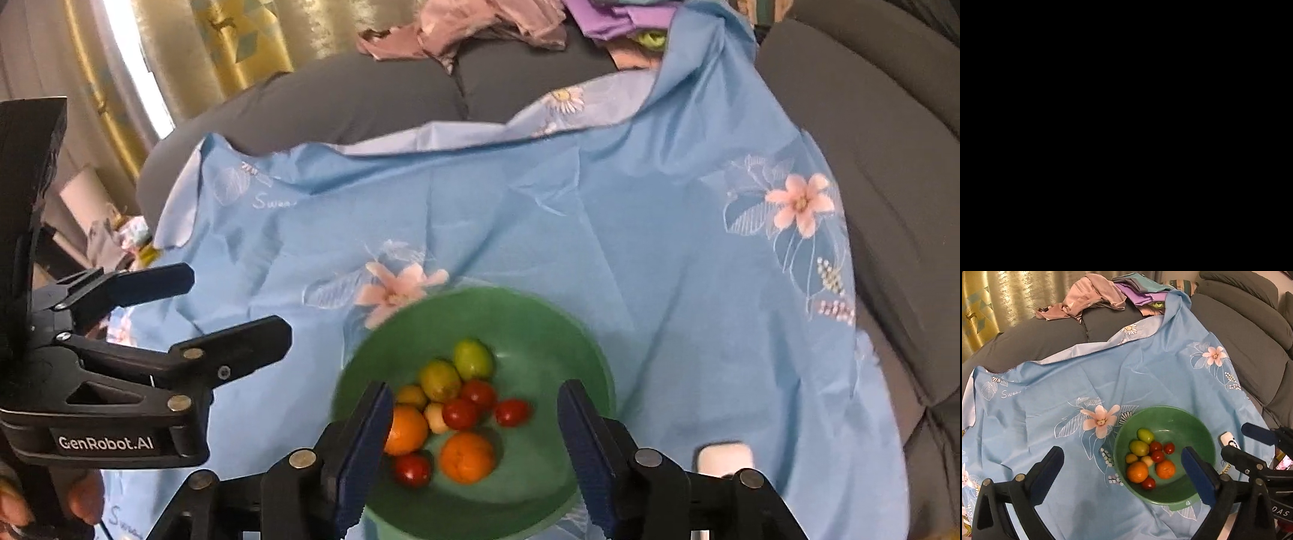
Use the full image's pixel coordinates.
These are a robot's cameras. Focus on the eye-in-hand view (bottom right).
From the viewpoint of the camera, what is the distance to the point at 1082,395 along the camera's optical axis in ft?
1.33

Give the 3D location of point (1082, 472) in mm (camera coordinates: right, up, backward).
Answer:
(-101, -149, -279)

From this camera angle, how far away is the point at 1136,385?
43.6cm

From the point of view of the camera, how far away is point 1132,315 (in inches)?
21.13

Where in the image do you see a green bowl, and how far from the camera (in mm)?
[1172,418], 313 mm

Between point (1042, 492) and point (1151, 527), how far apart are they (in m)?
0.25

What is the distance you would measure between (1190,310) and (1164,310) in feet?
0.48

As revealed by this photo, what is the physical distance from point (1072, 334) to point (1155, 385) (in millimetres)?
370

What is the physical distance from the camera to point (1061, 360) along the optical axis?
0.46 metres

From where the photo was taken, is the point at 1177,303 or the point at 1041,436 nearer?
the point at 1041,436

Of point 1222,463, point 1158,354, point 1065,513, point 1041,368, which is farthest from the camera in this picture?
point 1158,354

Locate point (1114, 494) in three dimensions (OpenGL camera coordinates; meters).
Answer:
(-0.024, -0.181, -0.244)

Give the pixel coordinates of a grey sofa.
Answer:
[1246, 333]

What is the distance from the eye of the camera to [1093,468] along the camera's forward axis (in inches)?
11.25

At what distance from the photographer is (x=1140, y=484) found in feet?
0.81

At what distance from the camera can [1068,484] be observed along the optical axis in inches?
10.13

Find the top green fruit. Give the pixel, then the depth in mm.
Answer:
(1145,436), 307 mm

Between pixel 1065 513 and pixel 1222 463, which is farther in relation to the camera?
pixel 1222 463

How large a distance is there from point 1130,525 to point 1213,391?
0.49m

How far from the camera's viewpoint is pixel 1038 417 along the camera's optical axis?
0.34 meters

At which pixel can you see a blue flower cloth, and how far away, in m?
(1069,386), 0.429 m
